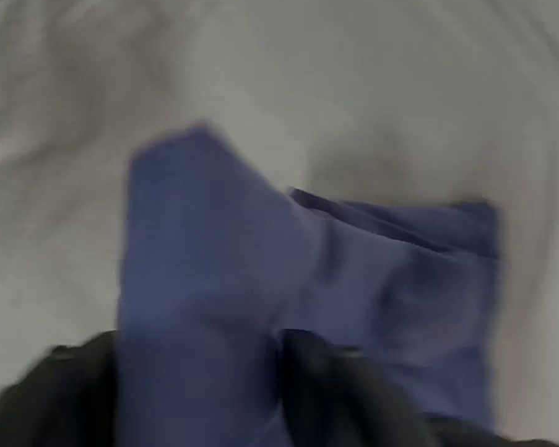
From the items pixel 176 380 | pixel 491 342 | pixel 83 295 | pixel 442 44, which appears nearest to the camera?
pixel 176 380

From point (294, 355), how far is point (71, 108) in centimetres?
21.7

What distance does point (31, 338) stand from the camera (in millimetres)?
175

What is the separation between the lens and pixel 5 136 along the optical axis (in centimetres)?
19.5

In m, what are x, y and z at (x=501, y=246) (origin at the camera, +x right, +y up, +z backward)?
(0.156, -0.020, -0.220)

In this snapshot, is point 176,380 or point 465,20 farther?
point 465,20

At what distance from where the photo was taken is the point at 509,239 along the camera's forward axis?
0.728ft

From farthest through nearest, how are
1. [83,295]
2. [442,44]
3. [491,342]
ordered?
[442,44] > [491,342] > [83,295]

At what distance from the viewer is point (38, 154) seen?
0.645 ft

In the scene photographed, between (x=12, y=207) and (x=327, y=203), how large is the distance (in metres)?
0.21

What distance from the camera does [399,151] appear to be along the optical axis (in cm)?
22.4

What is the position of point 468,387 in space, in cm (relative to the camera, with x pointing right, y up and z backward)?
(12.7, -10.7, -19.8)

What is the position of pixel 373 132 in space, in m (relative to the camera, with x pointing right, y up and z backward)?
(0.064, 0.058, -0.224)

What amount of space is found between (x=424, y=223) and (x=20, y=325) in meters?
0.26

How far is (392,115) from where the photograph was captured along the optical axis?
228 millimetres

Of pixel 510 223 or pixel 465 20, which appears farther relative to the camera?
pixel 465 20

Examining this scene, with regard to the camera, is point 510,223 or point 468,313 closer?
point 468,313

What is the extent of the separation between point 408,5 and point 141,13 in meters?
0.22

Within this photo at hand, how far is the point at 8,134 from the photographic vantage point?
0.20m

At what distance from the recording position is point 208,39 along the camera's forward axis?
8.82 inches

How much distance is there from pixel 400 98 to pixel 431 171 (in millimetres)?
55

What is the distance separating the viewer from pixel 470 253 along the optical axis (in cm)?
20.3

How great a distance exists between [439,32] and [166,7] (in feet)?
0.74
